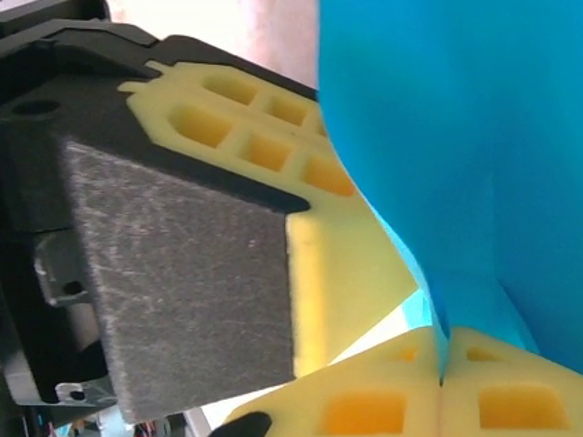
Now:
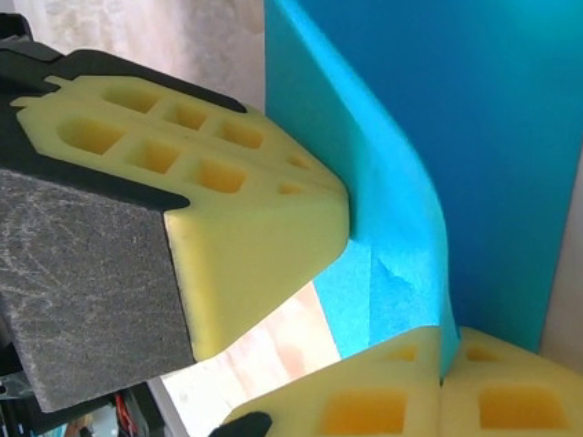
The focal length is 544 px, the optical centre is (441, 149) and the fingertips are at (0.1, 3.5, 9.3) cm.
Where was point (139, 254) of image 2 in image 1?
[254, 259]
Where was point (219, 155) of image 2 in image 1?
[326, 154]
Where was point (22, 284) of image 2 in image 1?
[124, 285]
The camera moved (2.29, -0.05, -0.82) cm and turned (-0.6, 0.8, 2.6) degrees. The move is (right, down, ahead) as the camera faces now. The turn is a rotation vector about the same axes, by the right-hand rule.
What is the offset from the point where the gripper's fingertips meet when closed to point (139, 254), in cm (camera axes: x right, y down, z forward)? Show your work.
In image 1: (254, 259)
Lens distortion: small
Corrected for the turn = (254, 259) rotated by (0.6, -0.8, -2.6) degrees = (251, 262)
Shift in x = 251 - 139 = 112 px
Pixels from centre = 251 - 441 = -190 px
Depth = (focal length * move right - pixels from centre * move ahead) / shift = (544 * 2.29 - (-190) * (-0.82)) / 112 = (1245.76 - 155.8) / 112 = 1089.96 / 112 = 9.7 cm
Right of the camera = (x - centre x) * depth / focal length = (139 - 441) * 9.7 / 544 = -5.4 cm
Down from the camera = (y - centre y) * depth / focal length = (254 - 149) * 9.7 / 544 = 1.9 cm
Offset = (right, down, depth) - fingertips = (-5.4, 1.9, 9.7) - (0.1, 3.5, 9.3) = (-5.5, -1.6, 0.4) cm
Between the fingers? no
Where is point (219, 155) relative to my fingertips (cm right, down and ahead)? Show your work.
In image 1: (326, 154)
Lens distortion: small
Corrected for the turn = (326, 154) rotated by (0.6, -0.8, -2.6) degrees = (318, 154)
Shift in x = 318 - 219 = 99 px
Pixels from centre = 318 - 441 = -123 px
Depth = (focal length * move right - pixels from centre * move ahead) / shift = (544 * 2.29 - (-123) * (-0.82)) / 99 = (1245.76 - 100.86) / 99 = 1144.9 / 99 = 11.6 cm
Right of the camera = (x - centre x) * depth / focal length = (219 - 441) * 11.6 / 544 = -4.7 cm
Down from the camera = (y - centre y) * depth / focal length = (155 - 149) * 11.6 / 544 = 0.1 cm
Offset = (right, down, depth) - fingertips = (-4.7, 0.1, 11.6) - (0.1, 3.5, 9.3) = (-4.8, -3.4, 2.3) cm
Between the fingers? no
